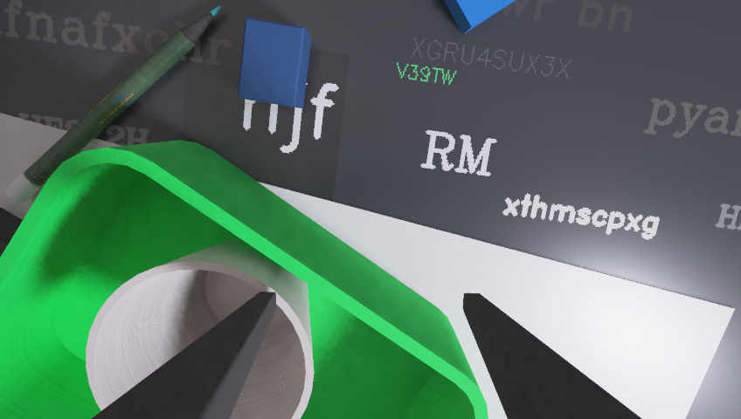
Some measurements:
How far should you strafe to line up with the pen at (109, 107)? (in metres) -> 0.128 m left
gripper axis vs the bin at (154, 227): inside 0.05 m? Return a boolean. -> False
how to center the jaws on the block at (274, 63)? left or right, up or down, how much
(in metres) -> 0.043 m left / 0.084 m up
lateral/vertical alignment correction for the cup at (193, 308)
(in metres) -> 0.090 m left / 0.035 m down
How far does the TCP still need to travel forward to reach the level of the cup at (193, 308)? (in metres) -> 0.068 m
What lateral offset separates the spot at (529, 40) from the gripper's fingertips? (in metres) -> 0.082 m right
